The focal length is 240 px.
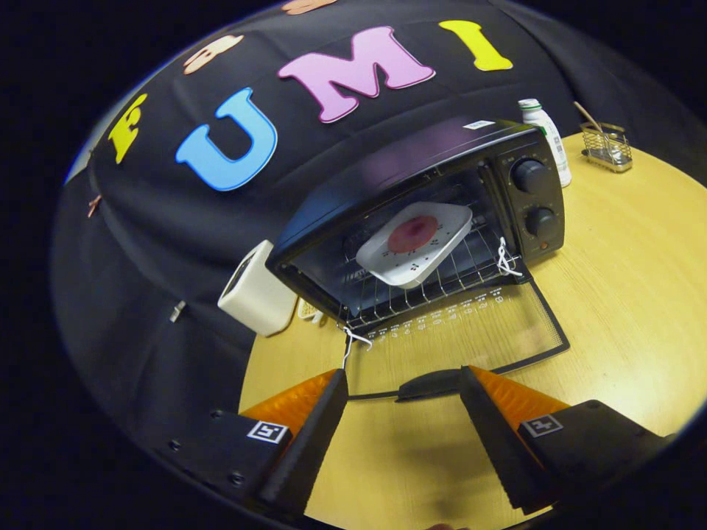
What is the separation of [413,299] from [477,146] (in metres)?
0.195

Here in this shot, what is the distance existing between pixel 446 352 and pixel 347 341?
130 millimetres

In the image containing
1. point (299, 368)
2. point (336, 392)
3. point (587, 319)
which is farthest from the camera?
point (299, 368)

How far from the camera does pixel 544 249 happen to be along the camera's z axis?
213mm

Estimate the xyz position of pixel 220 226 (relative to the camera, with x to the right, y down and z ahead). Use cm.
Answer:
(-45.3, -14.8, 71.2)

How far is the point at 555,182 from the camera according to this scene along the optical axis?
155 mm

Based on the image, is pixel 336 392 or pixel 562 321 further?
pixel 562 321

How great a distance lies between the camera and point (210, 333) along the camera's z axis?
69.6cm

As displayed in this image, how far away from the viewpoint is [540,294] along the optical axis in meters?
0.177

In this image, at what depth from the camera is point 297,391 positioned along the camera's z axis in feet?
0.372

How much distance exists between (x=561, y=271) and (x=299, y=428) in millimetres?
315

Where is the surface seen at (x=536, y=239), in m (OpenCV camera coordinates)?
(0.194, -0.035, 0.205)

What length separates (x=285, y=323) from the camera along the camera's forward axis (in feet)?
1.739

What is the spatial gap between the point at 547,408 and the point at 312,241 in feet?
0.778

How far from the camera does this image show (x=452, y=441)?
0.160 m

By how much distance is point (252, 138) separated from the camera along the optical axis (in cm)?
55.5

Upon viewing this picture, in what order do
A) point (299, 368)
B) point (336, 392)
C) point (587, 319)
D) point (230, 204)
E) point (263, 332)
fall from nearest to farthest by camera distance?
1. point (336, 392)
2. point (587, 319)
3. point (299, 368)
4. point (263, 332)
5. point (230, 204)

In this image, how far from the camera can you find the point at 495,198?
0.187m

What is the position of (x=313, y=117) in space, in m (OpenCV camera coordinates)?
(-0.133, -0.450, 0.528)

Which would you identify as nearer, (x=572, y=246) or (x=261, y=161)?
(x=572, y=246)

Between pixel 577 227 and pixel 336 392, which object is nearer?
pixel 336 392

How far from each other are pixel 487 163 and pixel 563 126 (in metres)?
0.807

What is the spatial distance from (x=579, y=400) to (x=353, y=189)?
1.099 ft
